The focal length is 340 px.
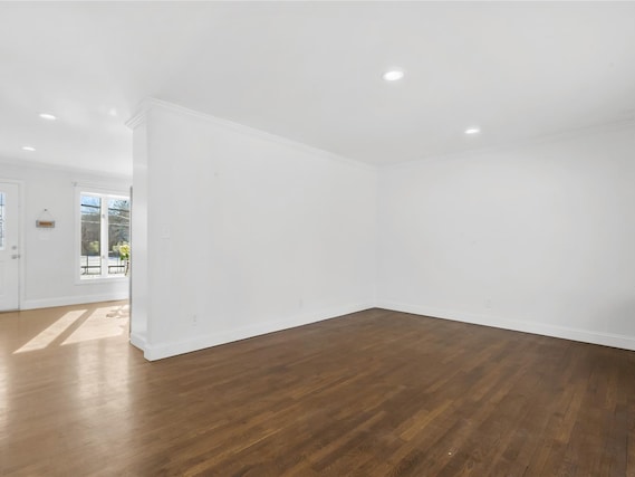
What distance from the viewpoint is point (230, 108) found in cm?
370

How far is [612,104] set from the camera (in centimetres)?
368

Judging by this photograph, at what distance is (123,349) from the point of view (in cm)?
383

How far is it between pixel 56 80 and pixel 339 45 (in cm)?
257

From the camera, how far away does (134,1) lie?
203cm

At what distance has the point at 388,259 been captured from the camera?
642cm

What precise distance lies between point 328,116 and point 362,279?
3229mm

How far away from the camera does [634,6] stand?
2173 millimetres

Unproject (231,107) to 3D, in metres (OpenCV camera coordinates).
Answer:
(-0.93, -1.41, 3.67)

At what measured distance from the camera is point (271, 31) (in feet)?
7.72

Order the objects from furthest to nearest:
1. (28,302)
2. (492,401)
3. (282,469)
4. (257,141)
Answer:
(28,302), (257,141), (492,401), (282,469)

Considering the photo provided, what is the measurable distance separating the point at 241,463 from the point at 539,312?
455 centimetres

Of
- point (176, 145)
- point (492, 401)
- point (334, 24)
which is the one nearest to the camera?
point (334, 24)

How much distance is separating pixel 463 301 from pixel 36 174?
7750 mm

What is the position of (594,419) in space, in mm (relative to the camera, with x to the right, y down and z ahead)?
(1978, 1295, 2537)

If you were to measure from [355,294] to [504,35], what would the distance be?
4447 mm

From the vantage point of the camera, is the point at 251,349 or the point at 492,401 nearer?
the point at 492,401

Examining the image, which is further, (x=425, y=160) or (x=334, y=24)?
(x=425, y=160)

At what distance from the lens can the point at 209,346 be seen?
154 inches

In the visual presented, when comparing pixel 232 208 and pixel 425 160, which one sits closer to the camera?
pixel 232 208

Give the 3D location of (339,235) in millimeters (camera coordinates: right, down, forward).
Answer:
(368, -57, 5798)

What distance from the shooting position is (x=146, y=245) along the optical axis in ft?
11.6

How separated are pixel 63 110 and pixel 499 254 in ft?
19.4
